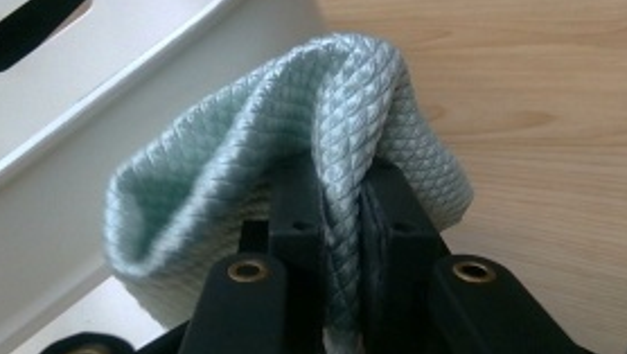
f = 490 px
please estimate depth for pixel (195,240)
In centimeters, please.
9.8
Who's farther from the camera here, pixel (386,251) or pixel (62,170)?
pixel (62,170)
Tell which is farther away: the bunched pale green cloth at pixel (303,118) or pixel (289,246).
bunched pale green cloth at pixel (303,118)
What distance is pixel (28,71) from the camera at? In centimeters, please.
28.2
